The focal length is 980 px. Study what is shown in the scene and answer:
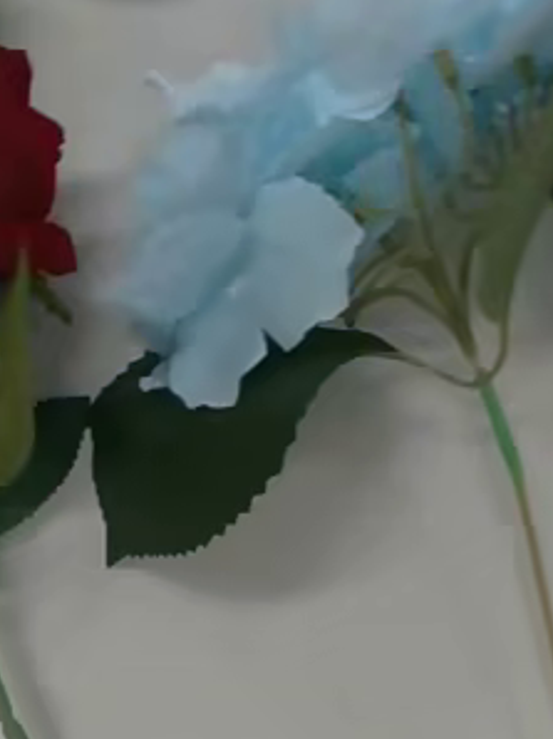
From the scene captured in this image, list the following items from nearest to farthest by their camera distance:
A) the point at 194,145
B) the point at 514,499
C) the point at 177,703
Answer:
the point at 194,145 → the point at 177,703 → the point at 514,499

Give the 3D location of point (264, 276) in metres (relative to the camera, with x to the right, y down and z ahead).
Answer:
(-0.003, -0.022, 0.248)

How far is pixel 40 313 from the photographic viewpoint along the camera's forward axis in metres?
0.30

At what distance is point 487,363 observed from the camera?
12.40 inches

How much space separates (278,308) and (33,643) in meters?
0.12

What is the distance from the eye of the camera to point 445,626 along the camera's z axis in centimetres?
29.3

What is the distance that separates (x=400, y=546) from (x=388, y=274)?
8.4cm

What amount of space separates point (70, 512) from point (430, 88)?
15.4cm

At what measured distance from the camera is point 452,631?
293mm

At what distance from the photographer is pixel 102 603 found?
284mm

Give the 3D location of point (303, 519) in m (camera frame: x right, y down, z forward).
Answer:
(0.008, 0.046, 0.296)

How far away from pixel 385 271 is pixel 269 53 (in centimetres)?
8.6

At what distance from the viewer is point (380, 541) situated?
297 millimetres

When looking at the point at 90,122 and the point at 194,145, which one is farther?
the point at 90,122

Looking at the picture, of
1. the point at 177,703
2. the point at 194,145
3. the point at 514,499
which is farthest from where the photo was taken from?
the point at 514,499

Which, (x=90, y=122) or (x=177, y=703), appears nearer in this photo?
(x=177, y=703)

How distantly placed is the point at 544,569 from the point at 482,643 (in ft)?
0.10

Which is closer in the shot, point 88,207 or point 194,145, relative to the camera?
point 194,145

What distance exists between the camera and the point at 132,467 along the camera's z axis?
27.0 centimetres

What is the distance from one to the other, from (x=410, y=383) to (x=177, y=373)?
0.08 meters

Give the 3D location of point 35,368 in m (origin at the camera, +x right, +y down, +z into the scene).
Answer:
(-0.072, 0.000, 0.299)

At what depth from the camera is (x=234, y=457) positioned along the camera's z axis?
0.25 meters

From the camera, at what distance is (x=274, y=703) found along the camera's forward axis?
282mm
